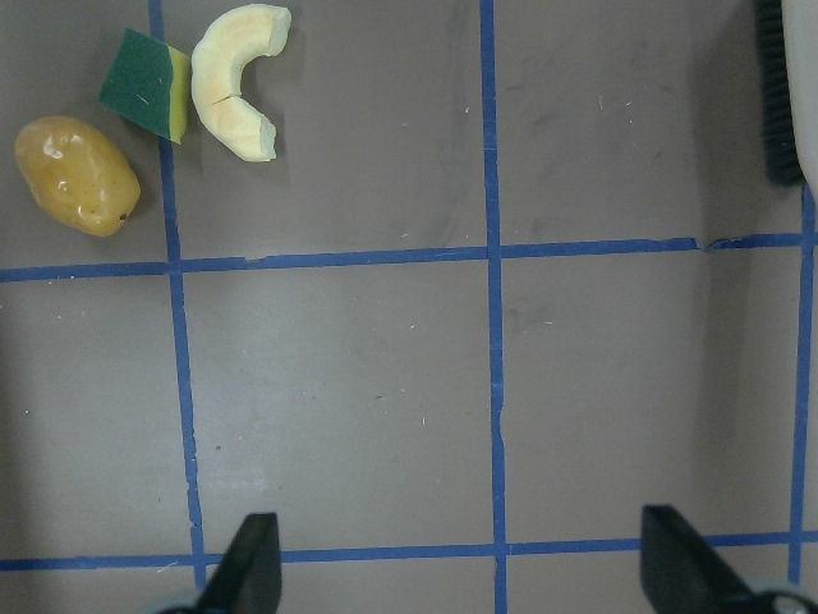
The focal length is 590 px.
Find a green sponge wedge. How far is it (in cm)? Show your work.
Position in the image: (146, 86)
Edge pixels: (137, 123), (169, 47)
Span in the image = √((169 − 137)² + (123 − 47)²) = 82 px
Actual span ≈ 5.7 cm
Distance from the camera = focal length × actual span ÷ span in the image = 590 × 5.7 ÷ 82 = 41.0 cm
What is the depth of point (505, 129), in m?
0.44
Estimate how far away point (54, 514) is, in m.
0.48
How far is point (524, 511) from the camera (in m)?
0.47
